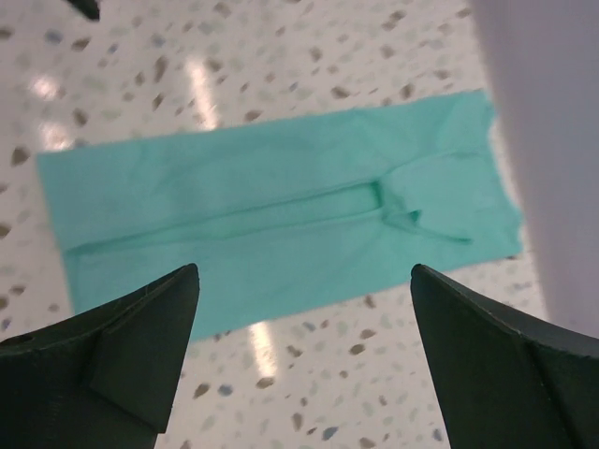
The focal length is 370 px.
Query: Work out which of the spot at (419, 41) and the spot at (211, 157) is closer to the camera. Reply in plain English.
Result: the spot at (211, 157)
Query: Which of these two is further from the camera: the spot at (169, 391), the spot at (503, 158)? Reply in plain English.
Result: The spot at (503, 158) is farther.
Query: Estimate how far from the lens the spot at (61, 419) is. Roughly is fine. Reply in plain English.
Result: I'd estimate 7 cm.
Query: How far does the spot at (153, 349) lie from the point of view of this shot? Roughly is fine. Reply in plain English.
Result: Maybe 11 cm.
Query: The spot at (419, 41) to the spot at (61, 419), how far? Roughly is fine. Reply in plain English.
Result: Roughly 60 cm.
